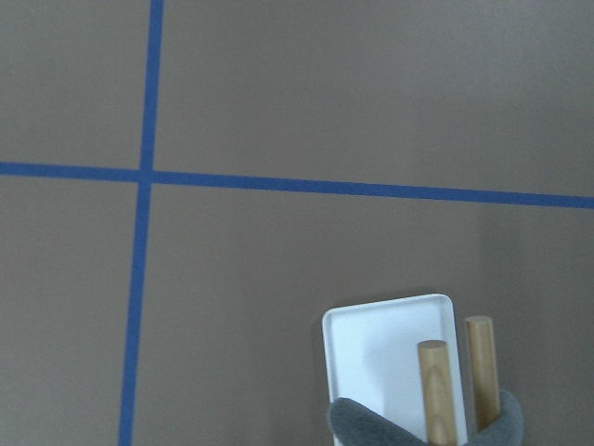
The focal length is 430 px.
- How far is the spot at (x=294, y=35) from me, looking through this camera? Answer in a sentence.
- The scene depth at the spot at (x=294, y=35) is 35.9 centimeters.
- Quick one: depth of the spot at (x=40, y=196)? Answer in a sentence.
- Relative to the camera, the spot at (x=40, y=196) sits at a depth of 33.2 centimeters.
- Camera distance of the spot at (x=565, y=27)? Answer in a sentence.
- From where the picture was taken, the spot at (x=565, y=27) is about 38.5 centimeters away.
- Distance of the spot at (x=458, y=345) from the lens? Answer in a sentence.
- In this image, the depth of the spot at (x=458, y=345) is roughly 36.0 centimeters.
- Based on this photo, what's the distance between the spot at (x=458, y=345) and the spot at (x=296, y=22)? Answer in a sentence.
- Between the spot at (x=458, y=345) and the spot at (x=296, y=22), the distance is 30.0 centimeters.
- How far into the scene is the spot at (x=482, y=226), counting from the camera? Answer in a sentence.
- The spot at (x=482, y=226) lies at roughly 36.9 centimeters from the camera.
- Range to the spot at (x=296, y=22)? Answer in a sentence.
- In this image, the depth of the spot at (x=296, y=22) is roughly 35.9 centimeters.
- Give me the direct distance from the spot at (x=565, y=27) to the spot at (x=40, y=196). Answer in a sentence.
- The vector from the spot at (x=565, y=27) to the spot at (x=40, y=196) has a length of 46.8 centimeters.
